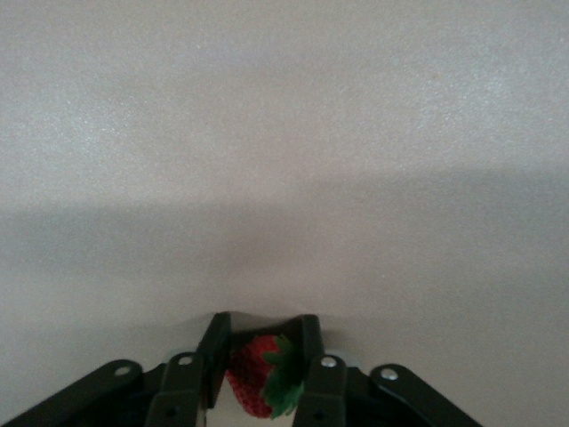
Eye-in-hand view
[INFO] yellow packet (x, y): yellow packet not found
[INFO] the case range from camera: not found
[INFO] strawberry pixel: (x=258, y=378)
